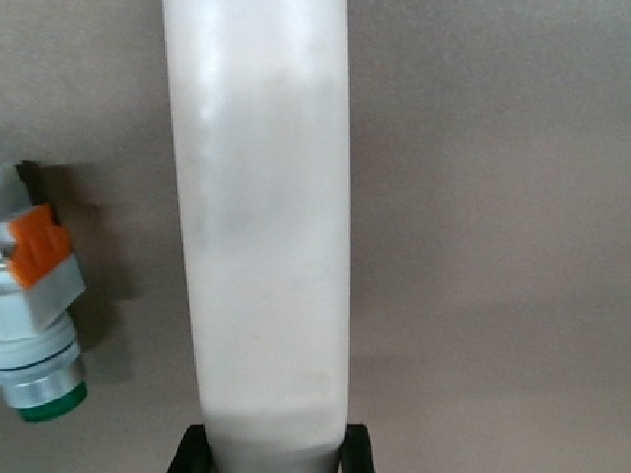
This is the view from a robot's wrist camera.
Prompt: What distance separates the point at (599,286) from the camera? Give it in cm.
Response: 19.4 centimeters

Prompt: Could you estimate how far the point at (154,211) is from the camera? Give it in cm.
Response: 19.2 centimeters

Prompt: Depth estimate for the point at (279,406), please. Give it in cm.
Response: 13.1 centimeters

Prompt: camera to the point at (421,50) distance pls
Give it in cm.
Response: 17.2 centimeters

